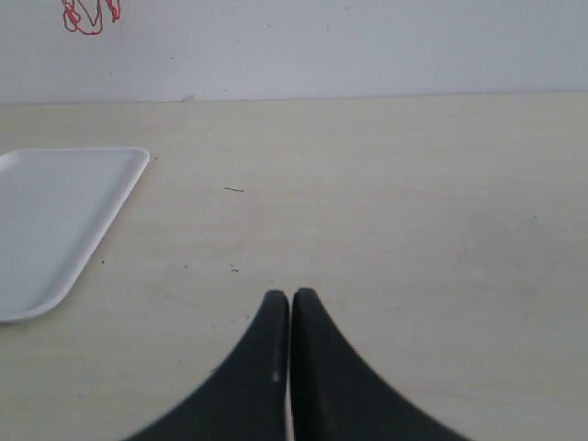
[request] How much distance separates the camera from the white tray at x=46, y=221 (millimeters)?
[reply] Somewhere near 453 mm.
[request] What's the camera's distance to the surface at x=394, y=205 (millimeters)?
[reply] The camera is 443 mm from the surface at x=394, y=205.
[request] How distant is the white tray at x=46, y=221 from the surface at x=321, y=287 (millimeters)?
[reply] About 286 mm, straight-line.
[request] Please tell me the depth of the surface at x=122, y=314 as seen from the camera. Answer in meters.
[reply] 0.353 m or so.
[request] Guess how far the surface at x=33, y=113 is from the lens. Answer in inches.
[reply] About 26.8 in.
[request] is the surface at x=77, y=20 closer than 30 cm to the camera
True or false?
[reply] false
